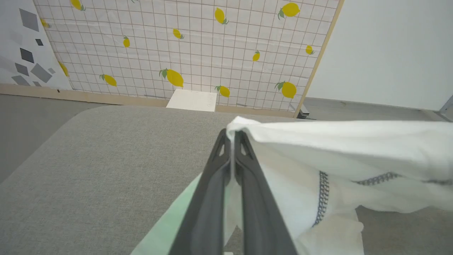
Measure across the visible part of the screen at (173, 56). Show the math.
Actual size: about 125.7 cm
Edge pixels: (56, 56), (318, 56)
Size in the image = 318 - 56 = 262 px
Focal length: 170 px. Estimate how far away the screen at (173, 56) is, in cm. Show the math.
Depth = focal length * actual size / size in the image = 170 * 125.7 / 262 = 81.6 cm
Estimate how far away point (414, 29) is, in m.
0.864
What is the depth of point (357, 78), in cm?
105.3
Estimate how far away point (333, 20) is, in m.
0.705
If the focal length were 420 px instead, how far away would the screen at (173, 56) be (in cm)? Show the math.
Depth = focal length * actual size / size in the image = 420 * 125.7 / 262 = 201.5 cm
